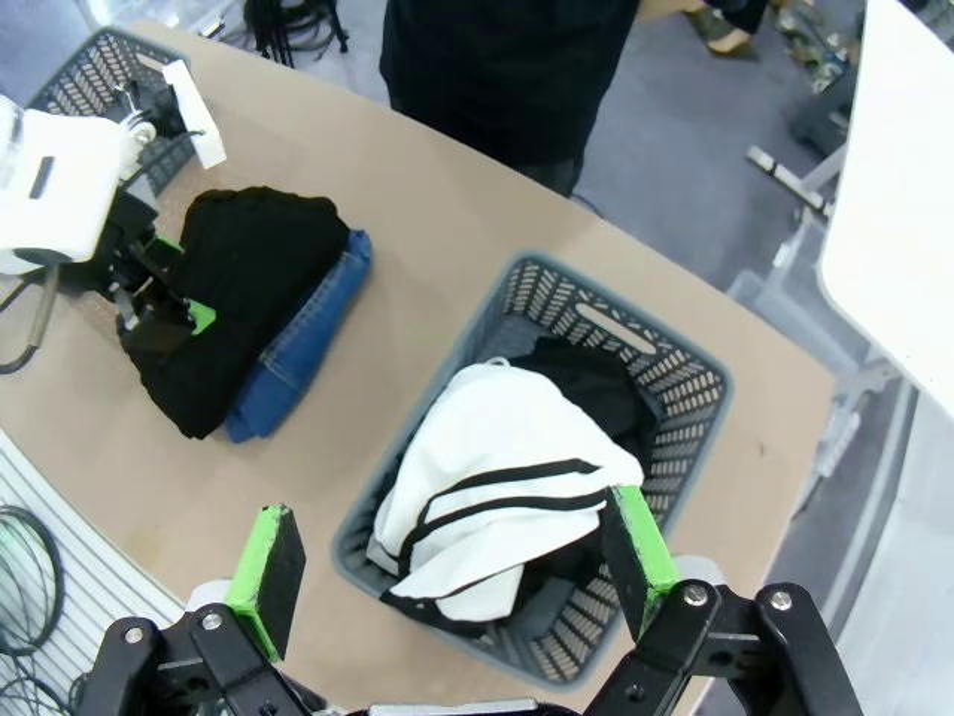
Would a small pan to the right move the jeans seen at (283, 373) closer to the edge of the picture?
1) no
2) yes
2
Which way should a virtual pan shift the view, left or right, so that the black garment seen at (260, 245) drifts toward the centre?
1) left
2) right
1
